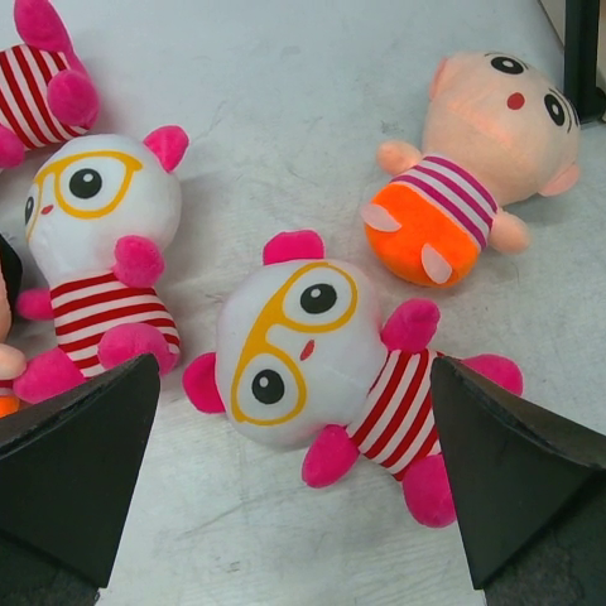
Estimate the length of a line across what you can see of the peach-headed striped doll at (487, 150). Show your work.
True span ≈ 16.3 cm
Endpoints: (398, 274), (542, 75)
Apparent span = √((542 − 398)² + (274 − 75)²) = 246 px
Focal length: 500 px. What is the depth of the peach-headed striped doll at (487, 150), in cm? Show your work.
Distance from the camera = focal length × true span ÷ apparent span = 500 × 16.3 ÷ 246 = 33.1 cm
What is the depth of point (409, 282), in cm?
37.7
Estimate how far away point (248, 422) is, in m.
0.30
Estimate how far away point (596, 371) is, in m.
0.35
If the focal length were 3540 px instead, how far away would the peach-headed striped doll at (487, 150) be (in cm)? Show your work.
Distance from the camera = focal length × true span ÷ apparent span = 3540 × 16.3 ÷ 246 = 234.6 cm
